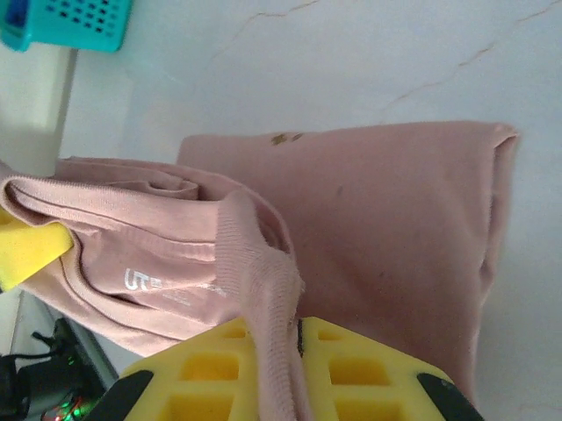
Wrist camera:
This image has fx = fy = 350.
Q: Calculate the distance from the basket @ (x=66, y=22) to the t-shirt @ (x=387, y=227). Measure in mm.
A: around 410mm
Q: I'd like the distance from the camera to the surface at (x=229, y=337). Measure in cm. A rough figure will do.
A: around 8cm
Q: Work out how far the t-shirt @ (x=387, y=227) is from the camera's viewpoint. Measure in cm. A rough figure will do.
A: around 19cm
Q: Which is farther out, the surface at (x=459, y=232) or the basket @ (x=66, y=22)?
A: the basket @ (x=66, y=22)
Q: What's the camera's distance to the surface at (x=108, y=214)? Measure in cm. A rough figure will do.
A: around 16cm
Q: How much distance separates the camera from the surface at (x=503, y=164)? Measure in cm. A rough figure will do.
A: around 16cm
